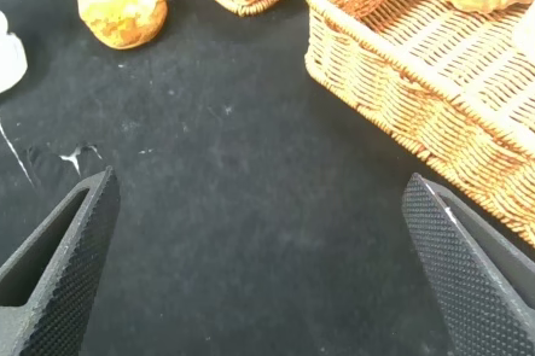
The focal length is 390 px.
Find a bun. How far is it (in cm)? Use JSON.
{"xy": [124, 11], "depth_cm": 33.6}
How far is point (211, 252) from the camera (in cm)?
26.2
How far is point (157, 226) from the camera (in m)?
0.28
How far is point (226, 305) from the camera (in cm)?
24.5
